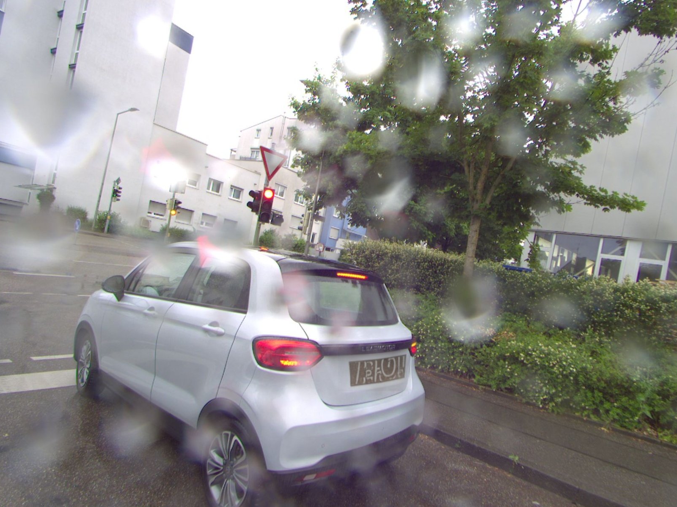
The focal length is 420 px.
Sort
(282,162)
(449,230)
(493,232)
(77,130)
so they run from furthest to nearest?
(77,130) > (493,232) > (449,230) > (282,162)

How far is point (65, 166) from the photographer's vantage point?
98.5 ft

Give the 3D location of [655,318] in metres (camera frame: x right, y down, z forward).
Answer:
(4.68, 0.92, 5.98)

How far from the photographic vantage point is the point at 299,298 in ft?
8.46

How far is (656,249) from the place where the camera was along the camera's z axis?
54.0ft

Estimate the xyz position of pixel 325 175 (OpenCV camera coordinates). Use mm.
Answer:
(-520, -3012, 16797)

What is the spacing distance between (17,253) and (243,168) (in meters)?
29.3

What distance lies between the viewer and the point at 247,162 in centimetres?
4661

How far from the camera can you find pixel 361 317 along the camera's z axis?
3.42 metres

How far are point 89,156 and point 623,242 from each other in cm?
3376

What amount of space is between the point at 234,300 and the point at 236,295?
0.26 feet

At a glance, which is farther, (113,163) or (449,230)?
(113,163)

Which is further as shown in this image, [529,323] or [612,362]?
[529,323]

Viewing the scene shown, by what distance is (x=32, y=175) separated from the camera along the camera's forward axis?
1302 inches

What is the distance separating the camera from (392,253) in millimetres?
10223

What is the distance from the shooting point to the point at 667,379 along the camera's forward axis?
4.71m

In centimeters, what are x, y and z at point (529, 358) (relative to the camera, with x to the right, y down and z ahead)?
(271, 143, 581)

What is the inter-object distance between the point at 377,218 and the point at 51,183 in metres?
26.6

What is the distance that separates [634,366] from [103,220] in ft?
106

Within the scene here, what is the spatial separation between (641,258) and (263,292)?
15781 mm

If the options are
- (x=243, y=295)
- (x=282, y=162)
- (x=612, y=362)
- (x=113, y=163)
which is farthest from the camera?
(x=113, y=163)

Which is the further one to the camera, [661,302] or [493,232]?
[493,232]

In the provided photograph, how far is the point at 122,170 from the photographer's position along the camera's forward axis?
1307 inches
